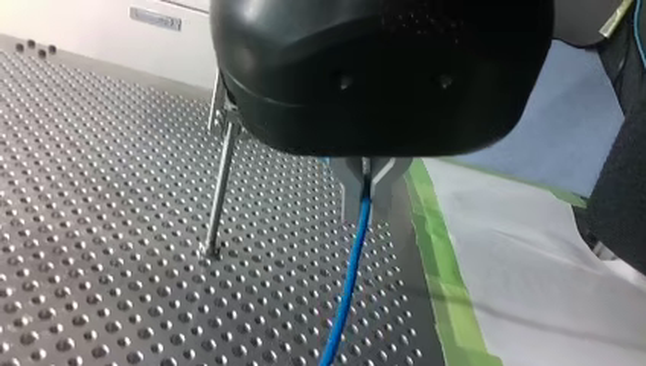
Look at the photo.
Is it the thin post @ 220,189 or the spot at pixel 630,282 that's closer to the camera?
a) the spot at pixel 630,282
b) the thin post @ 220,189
b)
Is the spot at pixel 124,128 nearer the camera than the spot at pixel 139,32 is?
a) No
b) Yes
b)
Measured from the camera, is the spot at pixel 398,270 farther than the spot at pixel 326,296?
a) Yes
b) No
a)
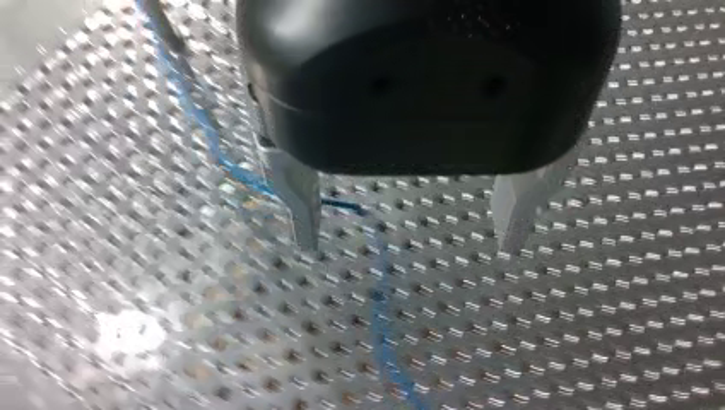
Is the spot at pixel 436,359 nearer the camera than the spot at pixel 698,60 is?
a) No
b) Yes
b)
